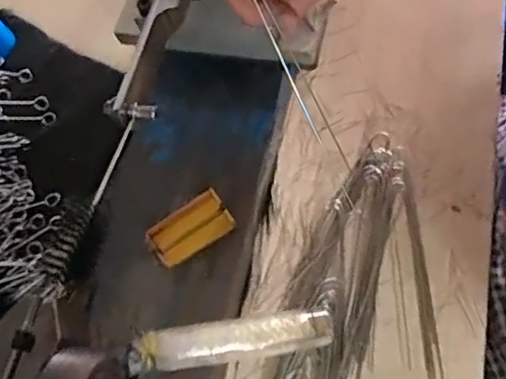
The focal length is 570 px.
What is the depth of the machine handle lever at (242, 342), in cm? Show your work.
Opposite edges: (128, 355), (332, 326)
Real size ≈ 9.5 cm
Size in pixels = √((332 - 128)² + (355 - 326)²) = 206 px
Distance = focal length · real size / size in pixels = 570 · 9.5 / 206 = 26.3 cm
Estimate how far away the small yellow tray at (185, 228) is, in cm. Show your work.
Opposite edges: (155, 255), (226, 208)
Real size ≈ 5.6 cm
Size in pixels = √((226 - 155)² + (255 - 208)²) = 85 px
Distance = focal length · real size / size in pixels = 570 · 5.6 / 85 = 37.6 cm
